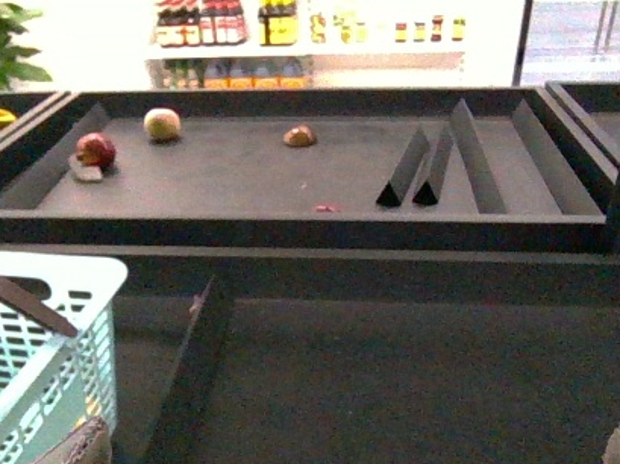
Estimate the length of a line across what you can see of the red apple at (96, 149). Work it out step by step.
True span ≈ 8.1 cm
Edge pixels: (76, 145), (116, 154)
Apparent span = √((116 - 76)² + (154 - 145)²) = 41 px
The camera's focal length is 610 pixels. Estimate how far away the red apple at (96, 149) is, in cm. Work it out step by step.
Depth = focal length × true span / apparent span = 610 × 8.1 / 41 = 120.5 cm
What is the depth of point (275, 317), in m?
0.831
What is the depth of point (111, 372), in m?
0.583
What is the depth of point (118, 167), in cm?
130.3
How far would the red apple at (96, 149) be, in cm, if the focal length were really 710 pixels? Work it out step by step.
Depth = focal length × true span / apparent span = 710 × 8.1 / 41 = 140.3 cm
